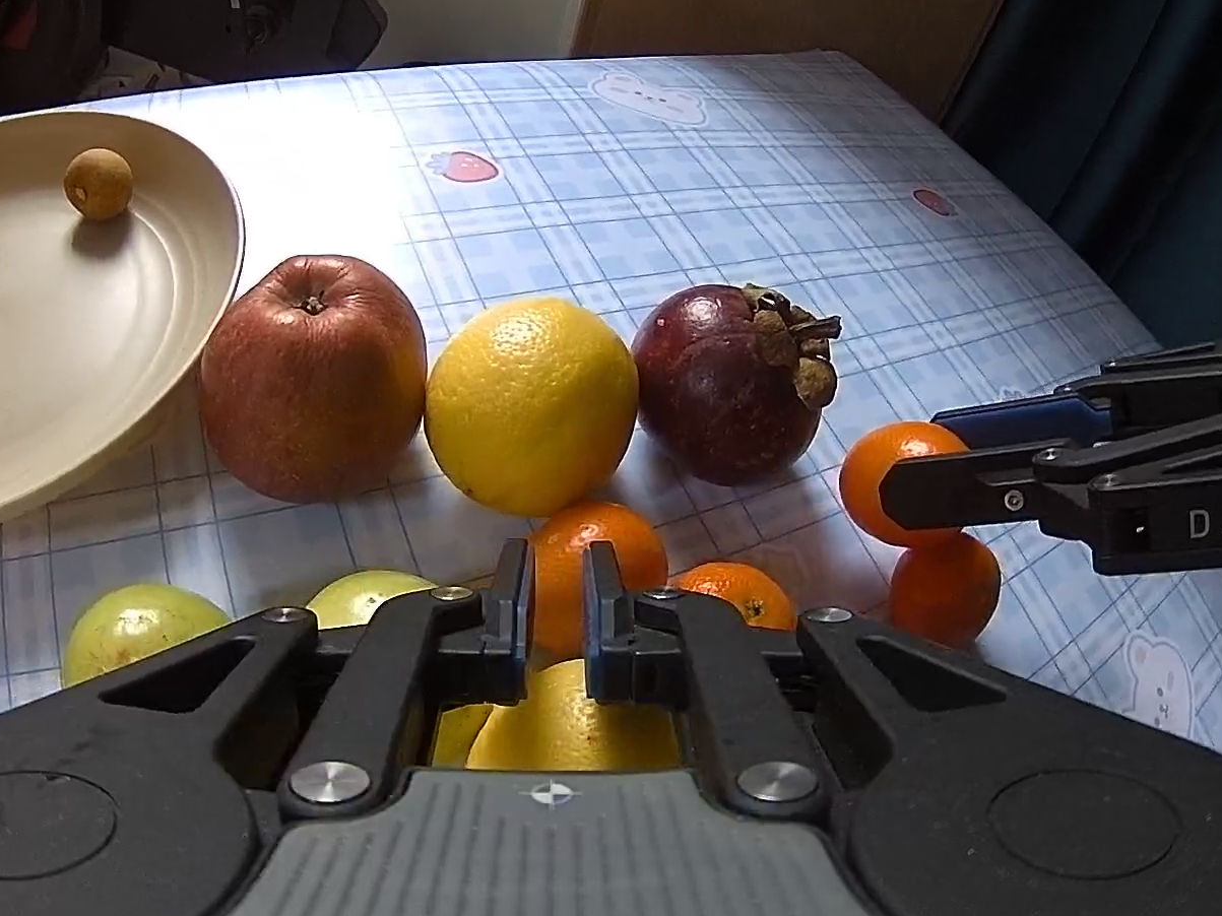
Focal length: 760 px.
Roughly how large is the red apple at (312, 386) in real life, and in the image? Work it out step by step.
True size ≈ 6.2 cm
Opposite edges: (309, 256), (316, 501)
Size in the image = √((316 − 309)² + (501 − 256)²) = 245 px
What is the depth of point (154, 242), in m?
0.25
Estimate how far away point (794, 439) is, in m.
0.20
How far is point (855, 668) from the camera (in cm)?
7.8
